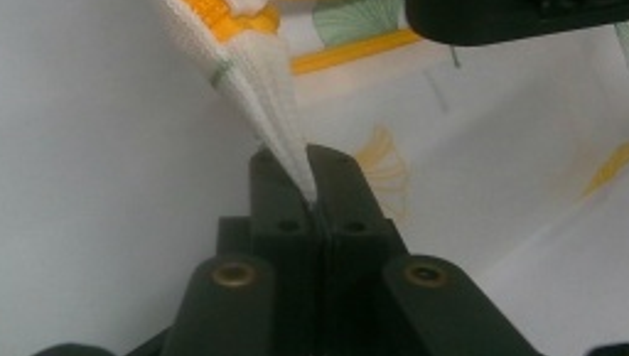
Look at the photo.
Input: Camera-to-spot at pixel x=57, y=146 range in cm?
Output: 12.5 centimeters.
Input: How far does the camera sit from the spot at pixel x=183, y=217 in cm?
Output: 13.8 centimeters.
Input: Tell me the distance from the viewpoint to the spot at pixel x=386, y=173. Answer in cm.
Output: 17.9 centimeters.
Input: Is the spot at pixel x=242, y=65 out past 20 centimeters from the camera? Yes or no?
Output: No.
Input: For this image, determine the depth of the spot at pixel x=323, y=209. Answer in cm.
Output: 8.8 centimeters.
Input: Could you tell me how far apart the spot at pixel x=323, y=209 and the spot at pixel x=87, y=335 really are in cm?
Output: 7.2 centimeters.
